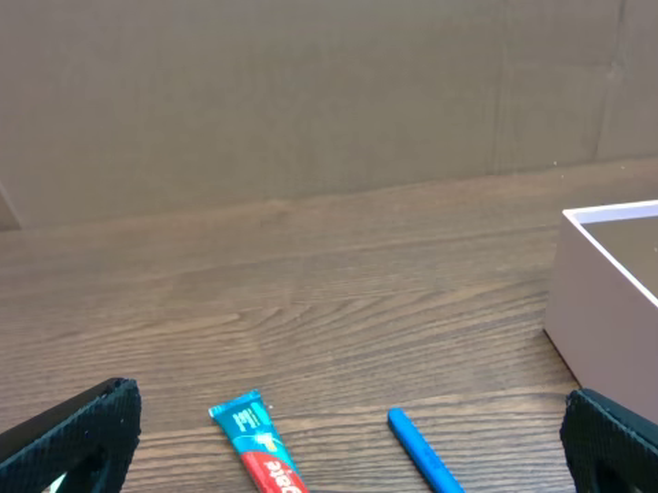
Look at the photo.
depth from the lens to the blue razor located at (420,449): 25 centimeters
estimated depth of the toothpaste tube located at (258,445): 26 centimeters
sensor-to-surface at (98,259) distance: 53 centimeters
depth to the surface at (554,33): 52 centimeters
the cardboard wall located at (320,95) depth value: 55 centimeters
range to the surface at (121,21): 50 centimeters
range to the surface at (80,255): 55 centimeters
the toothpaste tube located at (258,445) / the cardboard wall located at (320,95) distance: 42 centimeters
